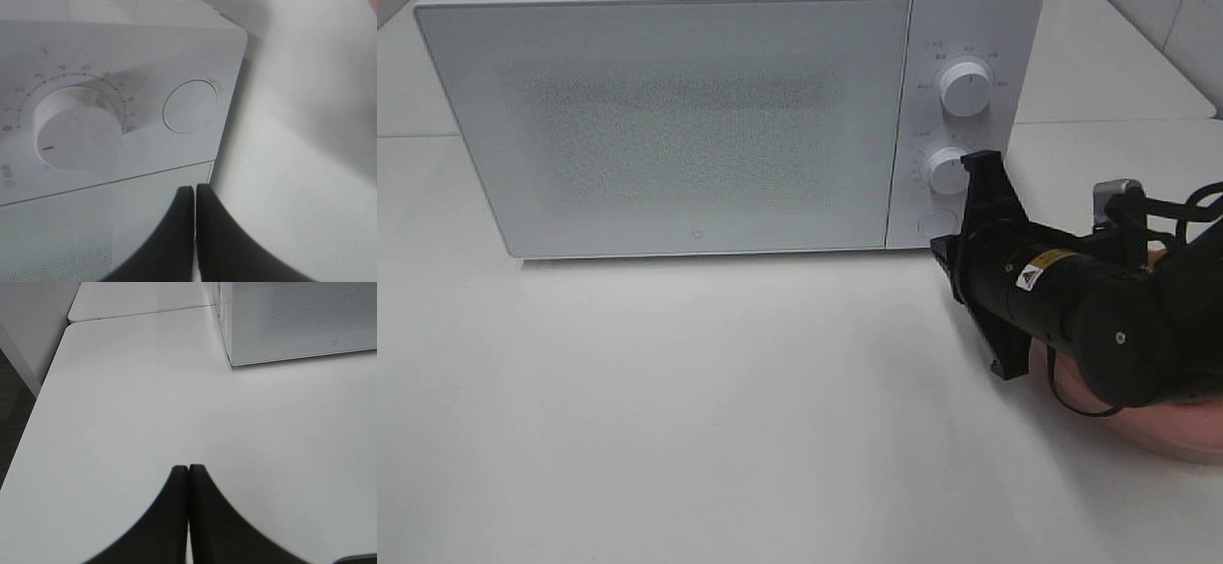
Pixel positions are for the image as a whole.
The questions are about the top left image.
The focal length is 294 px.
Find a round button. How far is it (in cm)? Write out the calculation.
Position in the image: (190, 106)
Edge pixels: (168, 127), (211, 85)
Apparent span = √((211 − 168)² + (127 − 85)²) = 60 px
Physical span ≈ 3.5 cm
Depth = focal length × physical span ÷ apparent span = 294 × 3.5 ÷ 60 = 17.1 cm
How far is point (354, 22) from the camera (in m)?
0.130
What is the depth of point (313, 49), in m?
0.150
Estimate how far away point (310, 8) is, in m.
0.150
